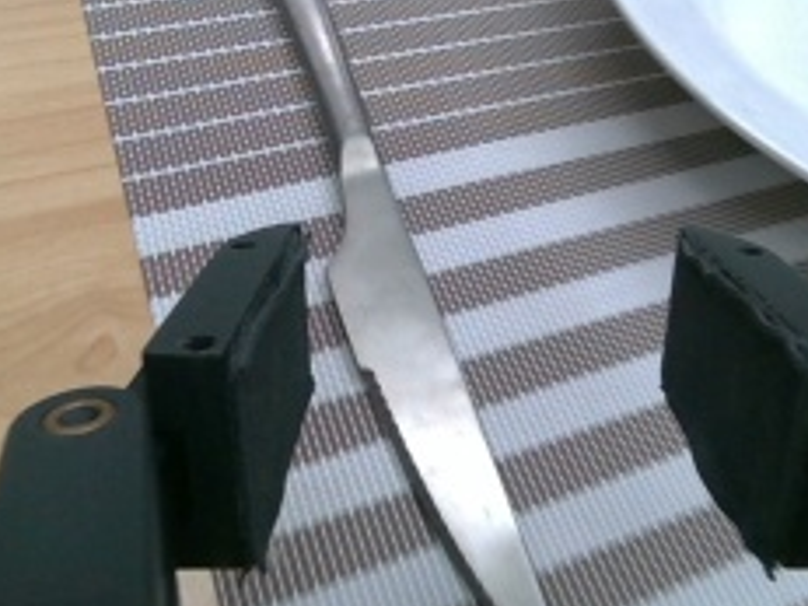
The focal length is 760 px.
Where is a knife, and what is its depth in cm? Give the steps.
Pixel: (376, 271)
Edges: (348, 330), (430, 300)
Apparent size = √((430 − 348)² + (330 − 300)²) = 87 px
True size ≈ 1.9 cm
Distance from the camera = focal length × true size ÷ apparent size = 760 × 1.9 ÷ 87 = 16.6 cm
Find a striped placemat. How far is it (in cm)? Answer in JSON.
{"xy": [557, 152], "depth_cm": 19.8}
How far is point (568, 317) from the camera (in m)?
0.172
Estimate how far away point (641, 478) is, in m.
0.153
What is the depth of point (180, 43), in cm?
20.4
